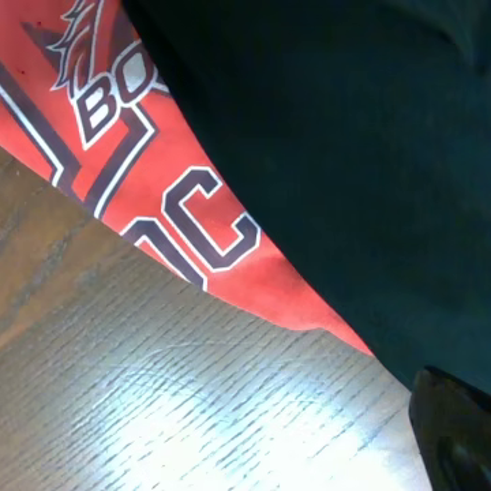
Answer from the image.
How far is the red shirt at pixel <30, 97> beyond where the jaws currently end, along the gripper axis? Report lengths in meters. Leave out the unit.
0.134
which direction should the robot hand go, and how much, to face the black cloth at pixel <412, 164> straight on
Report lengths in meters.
right by 0.101 / up by 0.020
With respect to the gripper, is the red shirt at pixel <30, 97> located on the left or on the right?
left
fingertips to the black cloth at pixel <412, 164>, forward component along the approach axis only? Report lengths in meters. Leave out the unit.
0.127
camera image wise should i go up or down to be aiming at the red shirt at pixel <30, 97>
up
